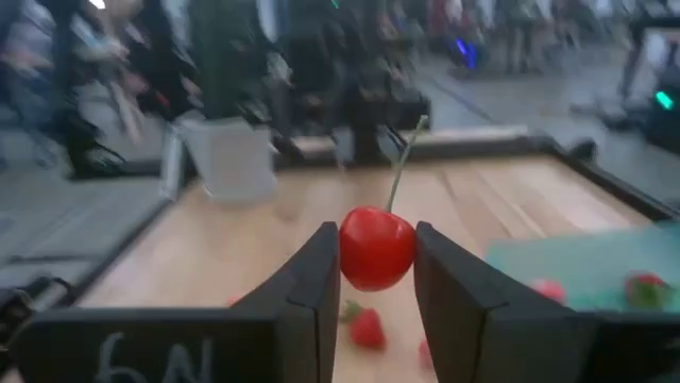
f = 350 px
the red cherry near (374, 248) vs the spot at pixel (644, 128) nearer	The red cherry near (374, 248).
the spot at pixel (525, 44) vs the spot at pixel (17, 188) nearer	The spot at pixel (17, 188).
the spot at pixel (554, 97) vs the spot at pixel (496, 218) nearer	The spot at pixel (496, 218).
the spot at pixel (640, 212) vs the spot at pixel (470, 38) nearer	The spot at pixel (640, 212).
